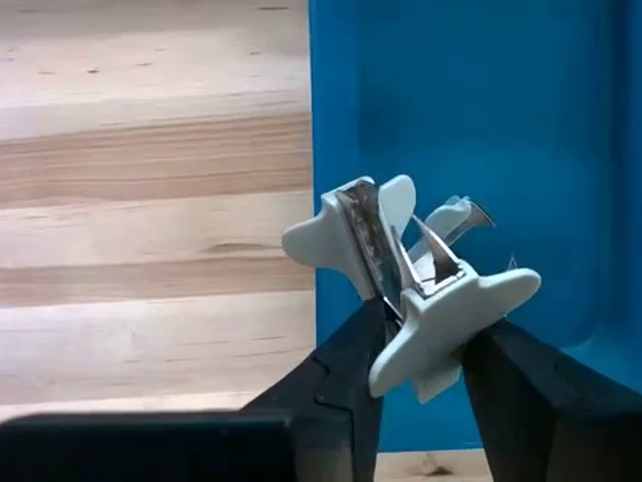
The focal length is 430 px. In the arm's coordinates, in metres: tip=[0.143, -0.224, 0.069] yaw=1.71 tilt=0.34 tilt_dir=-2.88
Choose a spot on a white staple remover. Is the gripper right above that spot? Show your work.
White staple remover: at (405, 268)
Where the gripper would land: (426, 316)
Error right in the image ≈ -0.005 m
Error up in the image ≈ 0.013 m
Image right, in the arm's axes = (cos(yaw), sin(yaw)) = (cos(1.71), sin(1.71)) = (-0.139, 0.990)
Image up, in the arm's axes = (-sin(yaw), cos(yaw)) = (-0.990, -0.139)
Move = error right × image right + error up × image up = -0.005 × (-0.139, 0.990) + 0.013 × (-0.990, -0.139) = (-0.012, -0.007) m
Target = tip + move = (0.143, -0.224) + (-0.012, -0.007) = (0.131, -0.231) m
Length of the move = √((-0.012)² + (-0.007)²) = 0.014 m
Lined up (within 0.02 m)? 0.014 < 0.02, so yes
